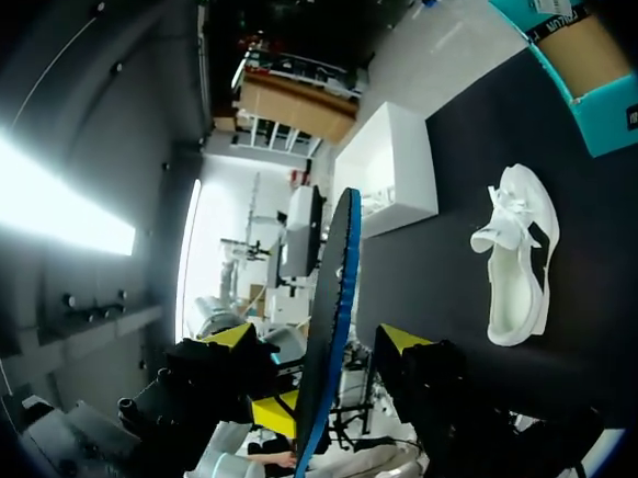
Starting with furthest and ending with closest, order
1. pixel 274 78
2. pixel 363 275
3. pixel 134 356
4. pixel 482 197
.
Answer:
pixel 134 356 > pixel 274 78 > pixel 363 275 > pixel 482 197

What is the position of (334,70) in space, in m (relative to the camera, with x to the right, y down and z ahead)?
(0.242, -2.496, 2.781)

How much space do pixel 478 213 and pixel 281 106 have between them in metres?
3.337

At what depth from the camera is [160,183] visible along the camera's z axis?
3795 millimetres

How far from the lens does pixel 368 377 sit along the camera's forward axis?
1.753m

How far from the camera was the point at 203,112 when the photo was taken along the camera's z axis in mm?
3846

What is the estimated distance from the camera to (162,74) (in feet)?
7.589

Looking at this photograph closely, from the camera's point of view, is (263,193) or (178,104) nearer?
(178,104)

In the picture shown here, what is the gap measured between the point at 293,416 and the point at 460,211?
50.0 centimetres

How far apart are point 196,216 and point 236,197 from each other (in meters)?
0.922

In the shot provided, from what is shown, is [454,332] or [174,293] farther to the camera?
[174,293]

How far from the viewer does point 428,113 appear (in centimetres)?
156.6

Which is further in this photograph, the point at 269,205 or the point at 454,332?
the point at 269,205

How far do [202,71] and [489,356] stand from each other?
4.631 metres

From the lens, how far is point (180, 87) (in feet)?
9.348

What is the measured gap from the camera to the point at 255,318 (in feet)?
13.231

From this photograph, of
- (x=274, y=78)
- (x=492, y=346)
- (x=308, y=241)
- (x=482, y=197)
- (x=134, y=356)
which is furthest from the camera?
(x=134, y=356)

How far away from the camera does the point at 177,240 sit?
4076 mm

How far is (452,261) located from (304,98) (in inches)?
125.56

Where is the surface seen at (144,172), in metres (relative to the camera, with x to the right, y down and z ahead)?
(-3.028, -1.172, 3.073)

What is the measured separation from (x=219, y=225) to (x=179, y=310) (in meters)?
1.970

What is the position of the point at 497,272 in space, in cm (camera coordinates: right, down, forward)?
(26.4, 4.8, 26.7)

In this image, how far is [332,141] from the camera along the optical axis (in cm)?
362.9
